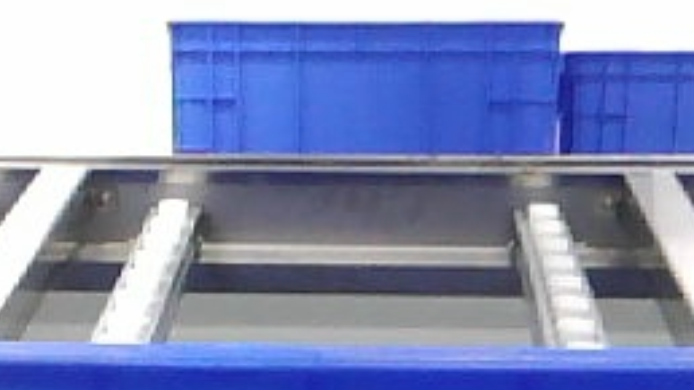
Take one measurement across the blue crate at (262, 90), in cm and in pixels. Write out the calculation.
True size ≈ 42.7 cm
Opposite edges: (173, 87), (555, 87)
Size in the image = 555 - 173 = 382 px
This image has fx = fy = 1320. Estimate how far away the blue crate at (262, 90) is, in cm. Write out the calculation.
Depth = focal length × true size / size in the image = 1320 × 42.7 / 382 = 147.5 cm
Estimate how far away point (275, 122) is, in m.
1.50
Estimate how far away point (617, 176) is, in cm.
110.0
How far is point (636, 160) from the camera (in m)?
1.13
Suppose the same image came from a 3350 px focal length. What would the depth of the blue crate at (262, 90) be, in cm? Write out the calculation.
Depth = focal length × true size / size in the image = 3350 × 42.7 / 382 = 374.5 cm
